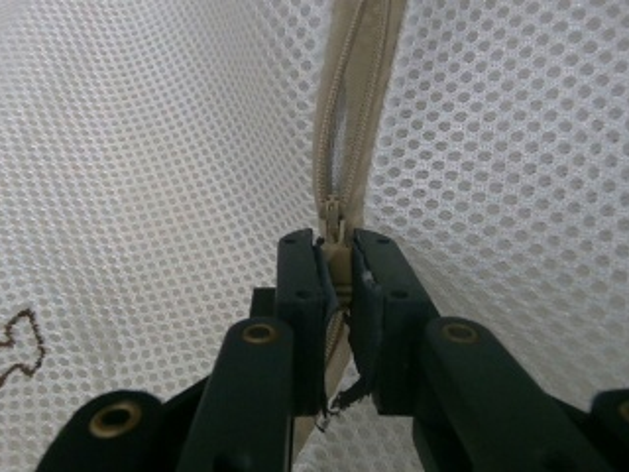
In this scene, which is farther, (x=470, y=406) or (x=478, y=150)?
(x=478, y=150)

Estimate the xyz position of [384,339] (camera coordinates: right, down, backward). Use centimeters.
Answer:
(1.2, 1.8, -7.4)

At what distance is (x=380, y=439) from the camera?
9.7cm

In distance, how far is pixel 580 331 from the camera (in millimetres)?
99

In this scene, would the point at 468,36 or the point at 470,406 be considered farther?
the point at 468,36

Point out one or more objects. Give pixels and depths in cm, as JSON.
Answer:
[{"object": "beige zipper", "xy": [352, 109], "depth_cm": 10.8}]

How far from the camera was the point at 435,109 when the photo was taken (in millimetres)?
105

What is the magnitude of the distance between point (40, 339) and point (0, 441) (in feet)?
0.103

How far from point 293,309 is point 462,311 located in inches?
1.81

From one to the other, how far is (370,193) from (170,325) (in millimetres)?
75

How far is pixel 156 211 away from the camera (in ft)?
0.507

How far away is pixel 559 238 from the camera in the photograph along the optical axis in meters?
0.101

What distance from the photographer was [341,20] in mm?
106

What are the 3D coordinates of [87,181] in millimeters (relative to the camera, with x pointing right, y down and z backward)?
(-89, -21, -163)

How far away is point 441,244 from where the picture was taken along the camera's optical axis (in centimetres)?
10.2

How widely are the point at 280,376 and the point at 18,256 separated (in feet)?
0.447

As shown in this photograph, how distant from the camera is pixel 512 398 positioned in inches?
2.18

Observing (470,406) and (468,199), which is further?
(468,199)
